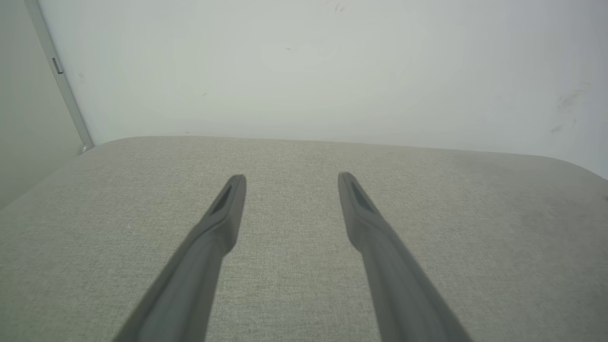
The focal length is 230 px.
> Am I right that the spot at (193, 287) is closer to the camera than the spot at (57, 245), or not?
yep
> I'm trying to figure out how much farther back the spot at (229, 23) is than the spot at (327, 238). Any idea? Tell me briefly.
The spot at (229, 23) is 27.5 cm farther back.
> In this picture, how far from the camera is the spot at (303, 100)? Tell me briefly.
That's 62.5 cm.
